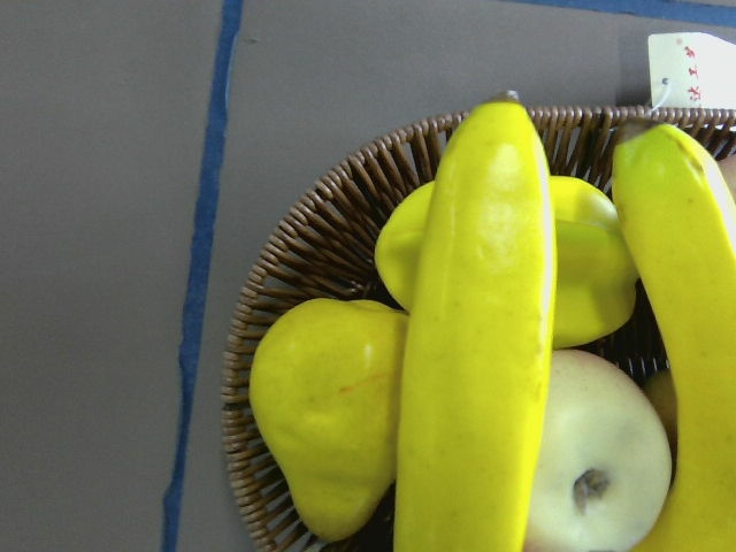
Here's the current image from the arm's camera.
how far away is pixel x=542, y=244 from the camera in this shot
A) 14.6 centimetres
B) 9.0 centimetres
A
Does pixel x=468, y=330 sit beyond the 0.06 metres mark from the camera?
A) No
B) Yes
B
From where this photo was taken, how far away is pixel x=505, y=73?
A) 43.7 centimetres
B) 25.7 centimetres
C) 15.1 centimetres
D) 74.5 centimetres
B
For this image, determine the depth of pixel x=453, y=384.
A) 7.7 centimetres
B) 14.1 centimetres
B
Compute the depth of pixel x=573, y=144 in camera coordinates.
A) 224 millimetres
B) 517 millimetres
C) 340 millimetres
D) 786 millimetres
A
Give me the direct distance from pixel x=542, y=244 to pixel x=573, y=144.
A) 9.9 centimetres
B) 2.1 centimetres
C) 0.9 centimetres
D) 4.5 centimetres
A
